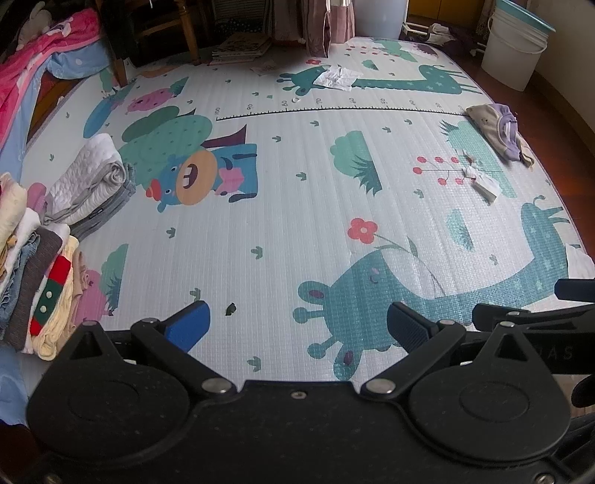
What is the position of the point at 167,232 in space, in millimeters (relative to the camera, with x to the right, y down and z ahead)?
(-273, -18, 523)

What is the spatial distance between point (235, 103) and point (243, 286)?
1.889 ft

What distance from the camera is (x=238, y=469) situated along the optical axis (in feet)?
0.118

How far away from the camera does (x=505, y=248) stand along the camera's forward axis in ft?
1.598

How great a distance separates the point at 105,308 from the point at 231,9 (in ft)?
4.677

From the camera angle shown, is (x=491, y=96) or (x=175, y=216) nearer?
(x=175, y=216)

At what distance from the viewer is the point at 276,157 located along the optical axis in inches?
24.32

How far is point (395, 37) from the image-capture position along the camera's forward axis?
1.070 m

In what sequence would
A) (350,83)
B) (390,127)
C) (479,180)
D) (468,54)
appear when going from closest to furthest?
(479,180) < (390,127) < (350,83) < (468,54)

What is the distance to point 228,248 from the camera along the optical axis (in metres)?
0.502

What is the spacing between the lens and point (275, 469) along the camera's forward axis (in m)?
0.037

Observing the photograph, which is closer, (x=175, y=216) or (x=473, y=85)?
(x=175, y=216)

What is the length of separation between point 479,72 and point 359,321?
1361 mm

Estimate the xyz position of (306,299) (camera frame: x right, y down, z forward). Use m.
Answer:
(0.010, 0.096, 0.452)

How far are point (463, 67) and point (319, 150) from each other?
3.373ft

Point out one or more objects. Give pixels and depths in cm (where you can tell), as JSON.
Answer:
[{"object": "small white cloth", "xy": [481, 182], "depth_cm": 56.9}, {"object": "chair", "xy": [187, 31], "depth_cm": 79.8}, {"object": "cartoon play mat", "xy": [297, 208], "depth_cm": 54.4}, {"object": "white bucket", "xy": [517, 44]}]

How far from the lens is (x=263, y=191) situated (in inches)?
22.31

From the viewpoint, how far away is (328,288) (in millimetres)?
460
